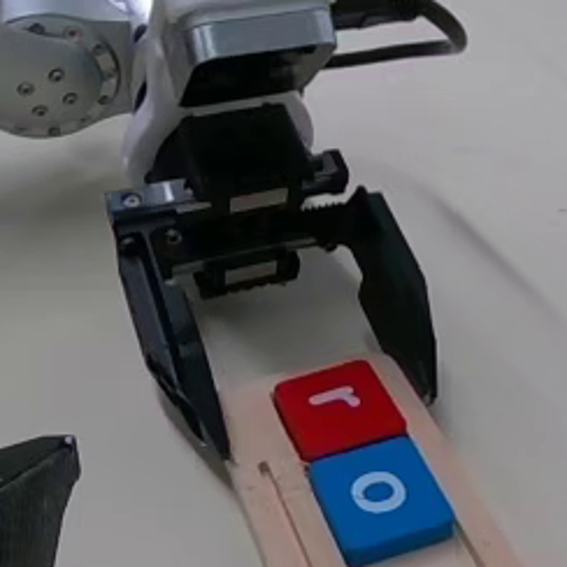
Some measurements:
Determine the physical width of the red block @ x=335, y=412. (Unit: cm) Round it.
3
